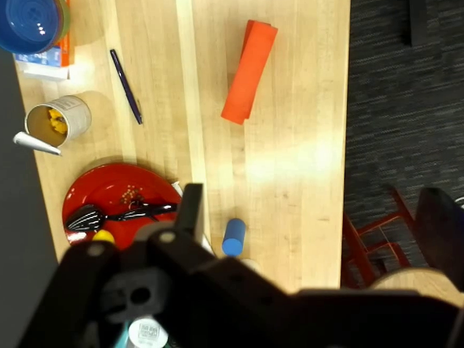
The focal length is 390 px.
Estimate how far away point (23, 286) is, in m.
2.14
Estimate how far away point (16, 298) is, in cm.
217.4
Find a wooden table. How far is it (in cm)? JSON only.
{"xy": [292, 193], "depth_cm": 74.8}
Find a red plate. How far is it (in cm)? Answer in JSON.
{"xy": [107, 184], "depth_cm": 75.6}
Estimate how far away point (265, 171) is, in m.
0.74
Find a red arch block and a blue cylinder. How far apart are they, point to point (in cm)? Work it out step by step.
Red arch block: pixel (250, 72), depth ≈ 58.1 cm
Blue cylinder: pixel (233, 237), depth ≈ 70.8 cm
Difference in the image plane ≈ 27.5 cm
Depth difference = 70.8 - 58.1 = 12.7 cm
Straight-line distance = √(difference in the image plane² + depth difference²) = √(27.5² + 12.7²) = 30.3 cm
